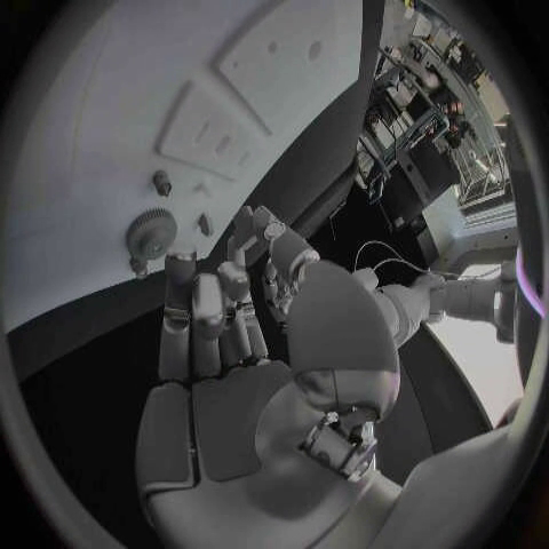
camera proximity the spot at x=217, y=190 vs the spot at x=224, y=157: spot at x=224, y=157
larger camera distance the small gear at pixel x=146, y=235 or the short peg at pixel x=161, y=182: small gear
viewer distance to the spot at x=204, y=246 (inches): 10.7
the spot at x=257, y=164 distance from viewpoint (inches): 7.7
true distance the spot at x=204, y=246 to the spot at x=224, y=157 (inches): 6.4
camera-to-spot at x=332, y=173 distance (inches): 18.0
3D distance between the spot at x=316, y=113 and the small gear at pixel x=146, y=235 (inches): 9.8
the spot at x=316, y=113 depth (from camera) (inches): 6.7
